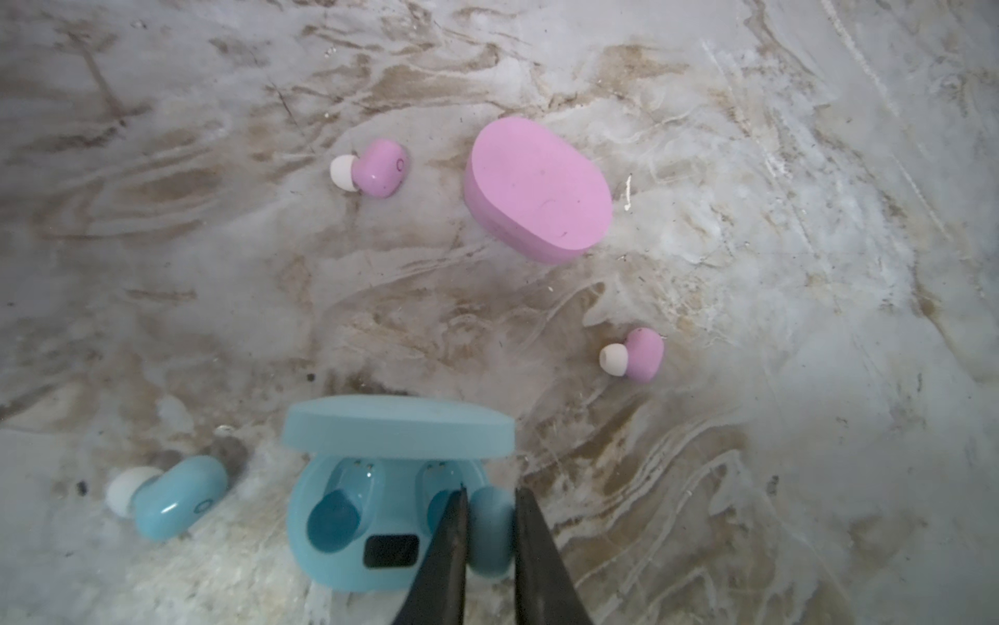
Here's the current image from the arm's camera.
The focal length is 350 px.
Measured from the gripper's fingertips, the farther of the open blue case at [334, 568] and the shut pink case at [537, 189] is the shut pink case.
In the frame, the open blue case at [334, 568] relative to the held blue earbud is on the left.
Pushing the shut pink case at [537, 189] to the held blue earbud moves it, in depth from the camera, closer
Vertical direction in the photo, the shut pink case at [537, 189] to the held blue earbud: down.
